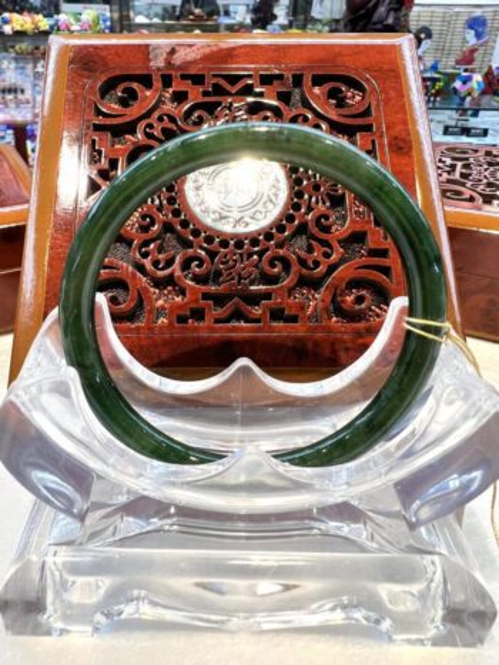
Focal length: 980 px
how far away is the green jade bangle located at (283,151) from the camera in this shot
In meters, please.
0.184 m, roughly.
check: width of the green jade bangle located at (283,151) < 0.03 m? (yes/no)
no
